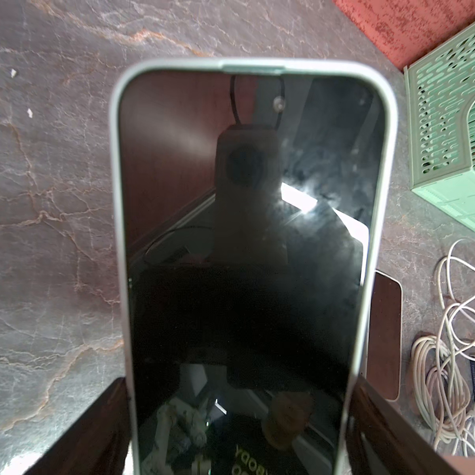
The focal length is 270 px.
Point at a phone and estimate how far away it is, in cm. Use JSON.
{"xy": [238, 126], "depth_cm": 7.0}
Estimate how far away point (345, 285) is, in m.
0.079
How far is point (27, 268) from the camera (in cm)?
18.3
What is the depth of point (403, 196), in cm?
46.7
